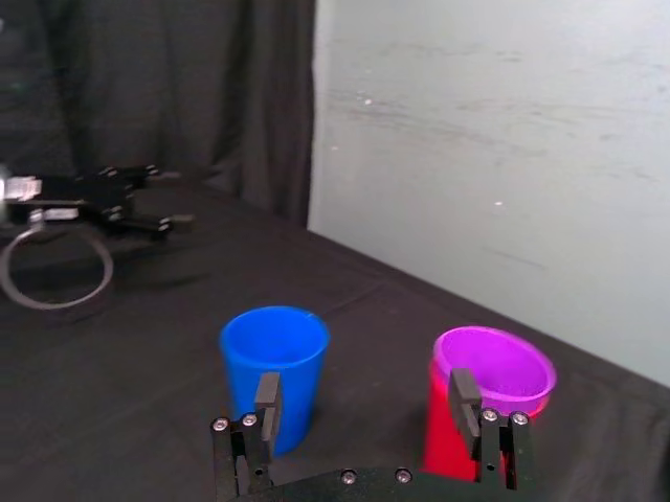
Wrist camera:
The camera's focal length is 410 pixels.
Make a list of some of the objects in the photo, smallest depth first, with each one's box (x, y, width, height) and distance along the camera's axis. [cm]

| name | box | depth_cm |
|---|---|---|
| purple plastic cup | [433, 326, 123, 89] | 25.6 |
| red plastic cup | [424, 326, 132, 155] | 25.7 |
| blue plastic cup | [220, 306, 110, 149] | 29.2 |

